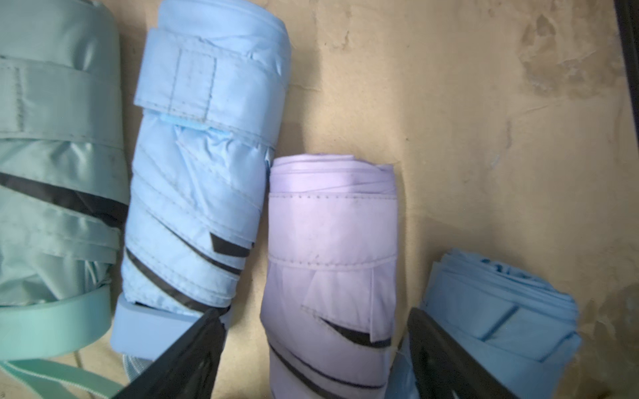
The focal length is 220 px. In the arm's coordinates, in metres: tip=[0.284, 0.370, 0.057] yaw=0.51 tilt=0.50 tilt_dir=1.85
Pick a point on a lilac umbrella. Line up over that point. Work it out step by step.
Lilac umbrella: at (331, 262)
Going straight down, the gripper lands at: (317, 325)
Gap right in the picture ≈ 0.006 m
Gap up in the picture ≈ 0.025 m
Picture right, in the arm's axes = (cos(yaw), sin(yaw)) = (cos(0.51), sin(0.51)) = (0.873, 0.488)
Picture up, in the arm's axes = (-sin(yaw), cos(yaw)) = (-0.488, 0.873)
Move = gap right × picture right + gap up × picture up = 0.006 × (0.873, 0.488) + 0.025 × (-0.488, 0.873) = (-0.007, 0.025) m
Goal = tip + move = (0.284, 0.370) + (-0.007, 0.025) = (0.277, 0.395) m
Distance to move = √((-0.007)² + 0.025²) = 0.026 m
Lined up before the move (within 0.02 m)? 0.026 ≥ 0.02, so no
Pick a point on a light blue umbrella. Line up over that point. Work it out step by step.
Light blue umbrella: at (204, 166)
Going straight down, the gripper lands at: (317, 325)
Gap right in the picture ≈ -0.048 m
Gap up in the picture ≈ 0.062 m
Picture right, in the arm's axes = (cos(yaw), sin(yaw)) = (cos(0.51), sin(0.51)) = (0.873, 0.488)
Picture up, in the arm's axes = (-sin(yaw), cos(yaw)) = (-0.488, 0.873)
Move = gap right × picture right + gap up × picture up = -0.048 × (0.873, 0.488) + 0.062 × (-0.488, 0.873) = (-0.072, 0.031) m
Goal = tip + move = (0.284, 0.370) + (-0.072, 0.031) = (0.212, 0.401) m
Distance to move = √((-0.072)² + 0.031²) = 0.078 m
Lined up before the move (within 0.02 m)? 0.078 ≥ 0.02, so no
